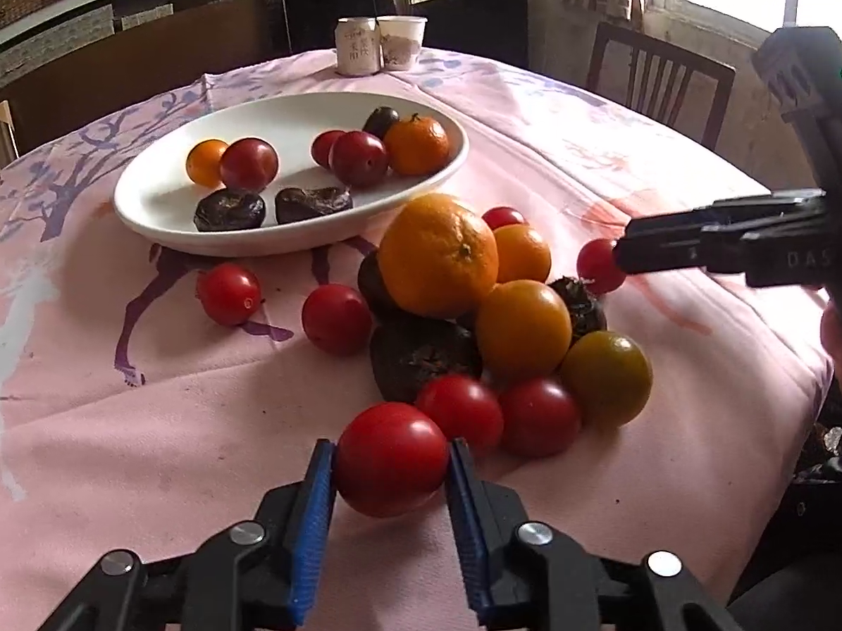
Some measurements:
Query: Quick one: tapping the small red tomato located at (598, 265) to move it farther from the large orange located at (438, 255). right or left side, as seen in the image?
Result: left
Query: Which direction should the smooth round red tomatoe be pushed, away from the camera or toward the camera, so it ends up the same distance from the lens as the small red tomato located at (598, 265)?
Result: away from the camera
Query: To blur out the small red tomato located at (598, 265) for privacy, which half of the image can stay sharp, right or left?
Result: left
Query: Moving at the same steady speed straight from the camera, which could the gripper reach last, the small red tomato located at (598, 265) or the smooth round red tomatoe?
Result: the small red tomato
